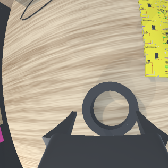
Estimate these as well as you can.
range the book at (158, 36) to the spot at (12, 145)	238.7 centimetres
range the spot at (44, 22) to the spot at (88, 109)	28.3 centimetres
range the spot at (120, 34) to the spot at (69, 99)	18.4 centimetres
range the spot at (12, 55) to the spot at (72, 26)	23.3 centimetres
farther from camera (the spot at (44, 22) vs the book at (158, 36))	the spot at (44, 22)
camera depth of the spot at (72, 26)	27.3 centimetres
